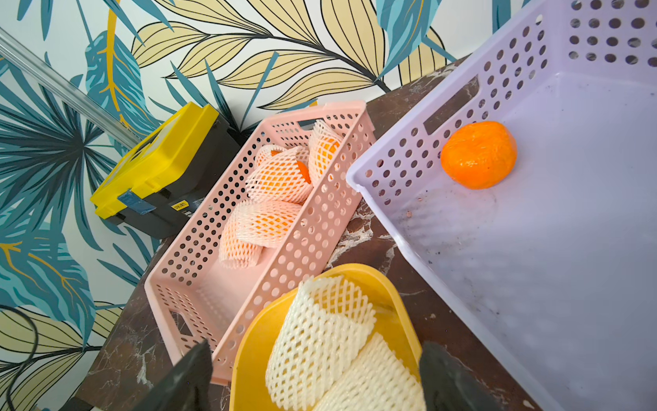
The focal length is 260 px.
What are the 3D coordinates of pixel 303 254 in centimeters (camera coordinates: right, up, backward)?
(-2.9, -5.1, -29.5)

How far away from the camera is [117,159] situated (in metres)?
0.696

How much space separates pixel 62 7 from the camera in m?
0.482

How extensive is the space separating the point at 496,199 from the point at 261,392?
283mm

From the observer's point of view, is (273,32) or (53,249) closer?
(273,32)

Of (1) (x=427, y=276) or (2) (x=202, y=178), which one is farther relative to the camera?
(2) (x=202, y=178)

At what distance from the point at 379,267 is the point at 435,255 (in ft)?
0.194

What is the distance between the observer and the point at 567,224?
8.71 inches

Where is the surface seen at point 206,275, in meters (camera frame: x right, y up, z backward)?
(-0.220, -0.117, -0.461)

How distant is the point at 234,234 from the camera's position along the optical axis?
370 mm

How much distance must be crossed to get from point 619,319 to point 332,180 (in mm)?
241

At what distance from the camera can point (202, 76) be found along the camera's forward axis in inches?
21.50

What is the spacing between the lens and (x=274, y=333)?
265mm

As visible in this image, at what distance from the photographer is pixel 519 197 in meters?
0.253

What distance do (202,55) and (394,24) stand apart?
36.5 cm

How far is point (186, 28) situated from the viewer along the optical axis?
1.564 ft
